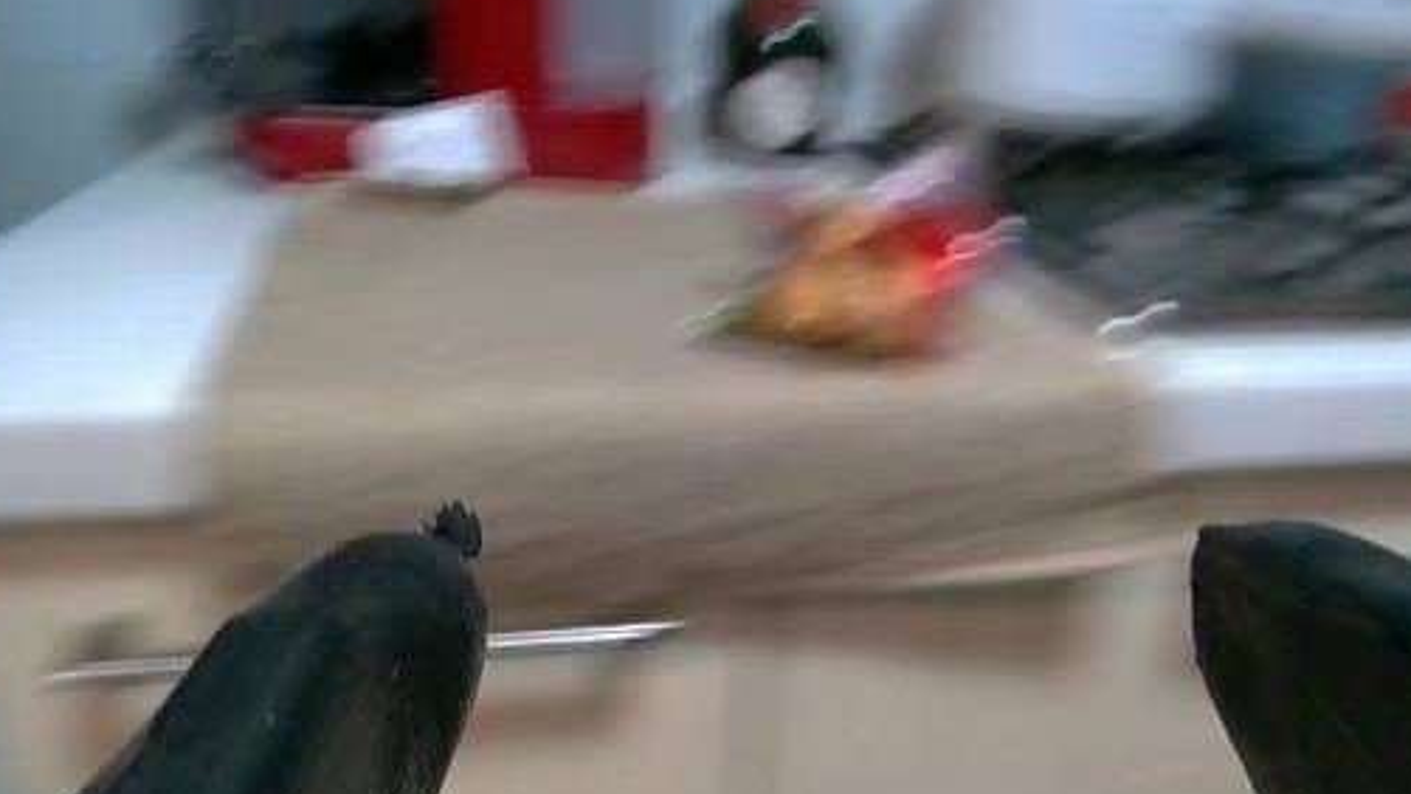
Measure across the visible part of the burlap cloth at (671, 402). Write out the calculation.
Real size ≈ 31.6 cm
Endpoints: (209, 402), (1142, 402)
Size in the image = 1142 − 209 = 933 px
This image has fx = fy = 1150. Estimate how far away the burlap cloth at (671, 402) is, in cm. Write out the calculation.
Distance from the camera = focal length × real size ÷ size in the image = 1150 × 31.6 ÷ 933 = 38.9 cm
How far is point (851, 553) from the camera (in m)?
0.413
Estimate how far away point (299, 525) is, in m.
0.367
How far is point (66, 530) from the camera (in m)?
0.364
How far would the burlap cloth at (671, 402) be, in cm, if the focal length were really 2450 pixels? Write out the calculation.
Distance from the camera = focal length × real size ÷ size in the image = 2450 × 31.6 ÷ 933 = 83.0 cm
